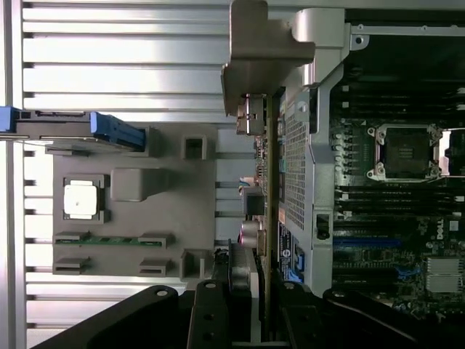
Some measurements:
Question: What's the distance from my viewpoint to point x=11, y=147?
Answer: Approximately 0.389 metres.

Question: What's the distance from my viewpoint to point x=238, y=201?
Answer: Approximately 0.390 metres.

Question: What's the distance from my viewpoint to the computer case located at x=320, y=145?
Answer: Approximately 0.233 metres.

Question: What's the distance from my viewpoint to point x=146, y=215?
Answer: Approximately 0.385 metres.

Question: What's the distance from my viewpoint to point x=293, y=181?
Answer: Approximately 0.294 metres.

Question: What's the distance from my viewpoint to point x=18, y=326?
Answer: Approximately 0.397 metres.

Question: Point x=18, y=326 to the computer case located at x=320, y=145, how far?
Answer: Approximately 0.468 metres.

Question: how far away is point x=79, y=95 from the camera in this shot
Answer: Approximately 0.388 metres.

